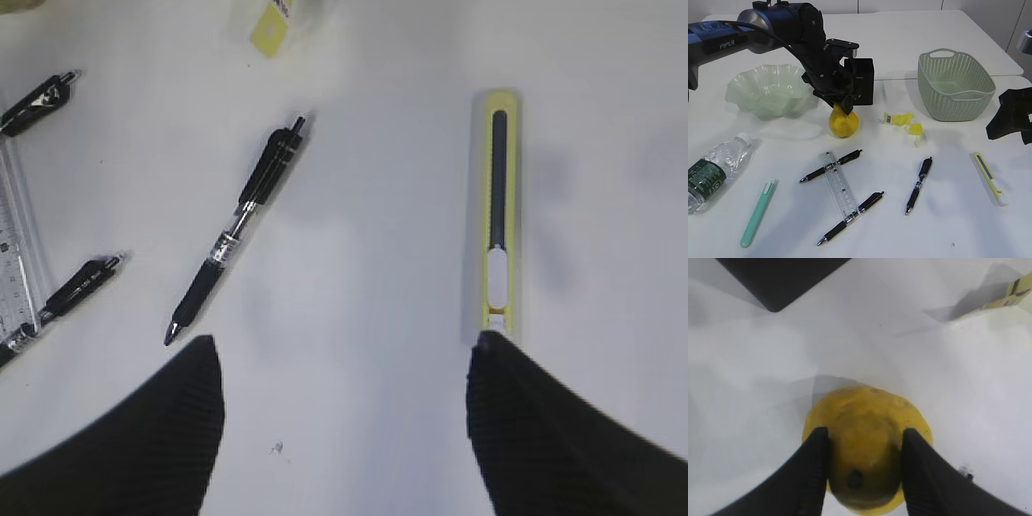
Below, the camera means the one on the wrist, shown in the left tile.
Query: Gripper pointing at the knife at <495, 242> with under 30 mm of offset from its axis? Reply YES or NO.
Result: NO
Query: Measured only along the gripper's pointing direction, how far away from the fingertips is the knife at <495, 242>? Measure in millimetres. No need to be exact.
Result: 123 mm
